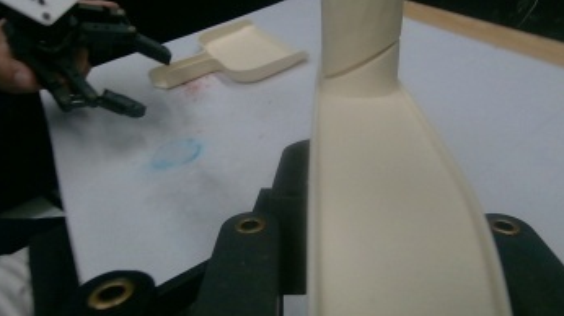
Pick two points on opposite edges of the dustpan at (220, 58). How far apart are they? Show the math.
Real span ≈ 18.4 cm
Edge pixels: (152, 82), (277, 40)
Apparent span = √((277 − 152)² + (82 − 40)²) = 132 px
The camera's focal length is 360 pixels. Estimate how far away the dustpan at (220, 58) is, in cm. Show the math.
Distance from the camera = focal length × real span ÷ apparent span = 360 × 18.4 ÷ 132 = 50.2 cm
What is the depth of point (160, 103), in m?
0.432
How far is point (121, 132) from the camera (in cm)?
39.4
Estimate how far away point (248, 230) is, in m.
0.074
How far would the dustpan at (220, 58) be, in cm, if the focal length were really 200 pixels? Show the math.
Distance from the camera = focal length × real span ÷ apparent span = 200 × 18.4 ÷ 132 = 27.9 cm
